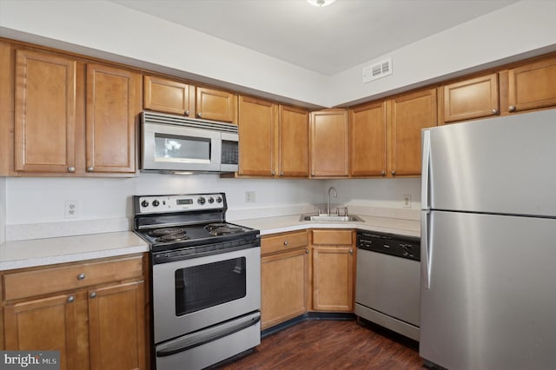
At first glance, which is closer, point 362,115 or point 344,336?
point 344,336

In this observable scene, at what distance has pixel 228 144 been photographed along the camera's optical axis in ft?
8.16

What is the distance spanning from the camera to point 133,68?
211cm

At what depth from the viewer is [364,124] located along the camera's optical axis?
3.00 m

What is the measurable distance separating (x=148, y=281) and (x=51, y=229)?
85cm

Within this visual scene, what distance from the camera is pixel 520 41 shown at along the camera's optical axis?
1.90 metres

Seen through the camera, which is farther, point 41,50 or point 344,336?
point 344,336

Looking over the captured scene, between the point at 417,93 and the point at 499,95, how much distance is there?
0.62 m

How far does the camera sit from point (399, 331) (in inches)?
91.7

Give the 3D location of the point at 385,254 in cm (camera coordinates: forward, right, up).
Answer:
(243, 91, -59)

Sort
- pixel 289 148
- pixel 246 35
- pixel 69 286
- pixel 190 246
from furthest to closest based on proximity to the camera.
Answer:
1. pixel 289 148
2. pixel 246 35
3. pixel 190 246
4. pixel 69 286

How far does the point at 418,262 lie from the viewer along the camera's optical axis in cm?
220

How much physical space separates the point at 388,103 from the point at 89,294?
2824 mm

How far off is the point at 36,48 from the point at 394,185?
3.15 m

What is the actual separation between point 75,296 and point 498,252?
2446 millimetres

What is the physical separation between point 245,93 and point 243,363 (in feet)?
7.41

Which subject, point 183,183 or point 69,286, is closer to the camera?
point 69,286

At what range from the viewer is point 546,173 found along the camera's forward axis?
4.97ft

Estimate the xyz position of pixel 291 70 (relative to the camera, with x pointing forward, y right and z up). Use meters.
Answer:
(2.91, 0.14, 1.16)

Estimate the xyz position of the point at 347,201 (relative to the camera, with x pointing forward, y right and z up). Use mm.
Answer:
(3529, 852, -209)

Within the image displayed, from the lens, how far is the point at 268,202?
320 cm

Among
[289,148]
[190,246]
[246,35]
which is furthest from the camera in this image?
[289,148]

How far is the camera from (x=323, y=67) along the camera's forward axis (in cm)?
301
